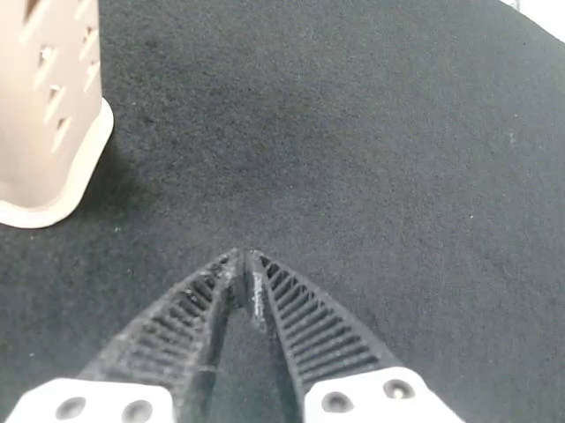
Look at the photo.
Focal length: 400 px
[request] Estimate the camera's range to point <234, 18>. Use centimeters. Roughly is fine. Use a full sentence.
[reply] Point <234, 18> lies at roughly 24 centimetres from the camera.
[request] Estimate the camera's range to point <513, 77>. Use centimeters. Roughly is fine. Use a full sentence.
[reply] Point <513, 77> lies at roughly 31 centimetres from the camera.
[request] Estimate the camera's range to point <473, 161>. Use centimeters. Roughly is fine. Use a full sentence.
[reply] Point <473, 161> lies at roughly 26 centimetres from the camera.
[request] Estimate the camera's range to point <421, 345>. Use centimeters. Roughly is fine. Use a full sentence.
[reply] Point <421, 345> lies at roughly 20 centimetres from the camera.
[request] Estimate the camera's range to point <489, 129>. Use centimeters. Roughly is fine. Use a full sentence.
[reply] Point <489, 129> lies at roughly 28 centimetres from the camera.
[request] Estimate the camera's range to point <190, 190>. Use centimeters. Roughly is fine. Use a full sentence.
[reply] Point <190, 190> lies at roughly 19 centimetres from the camera.
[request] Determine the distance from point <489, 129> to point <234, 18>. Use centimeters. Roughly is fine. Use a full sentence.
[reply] The direct distance between point <489, 129> and point <234, 18> works out to 18 centimetres.
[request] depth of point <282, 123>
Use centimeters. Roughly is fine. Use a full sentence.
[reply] The range from the camera to point <282, 123> is 22 centimetres.
